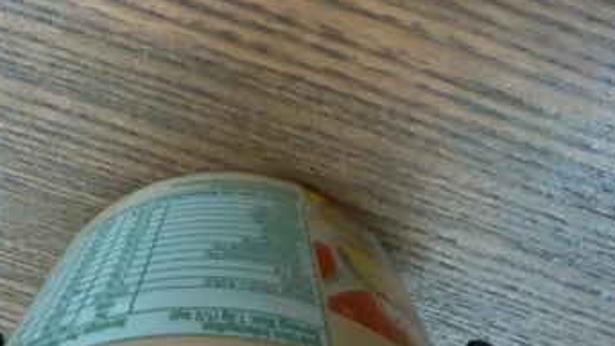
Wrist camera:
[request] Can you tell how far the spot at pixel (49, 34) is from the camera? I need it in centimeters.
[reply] Roughly 9.2 cm
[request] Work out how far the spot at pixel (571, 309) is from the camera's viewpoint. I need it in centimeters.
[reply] Roughly 11.9 cm
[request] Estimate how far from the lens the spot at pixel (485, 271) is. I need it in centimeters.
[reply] Roughly 11.4 cm
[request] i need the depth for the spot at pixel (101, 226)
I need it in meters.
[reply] Roughly 0.094 m
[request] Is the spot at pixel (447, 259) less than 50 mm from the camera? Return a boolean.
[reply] False
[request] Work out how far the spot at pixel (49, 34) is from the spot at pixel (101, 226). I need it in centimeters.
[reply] Roughly 3.3 cm
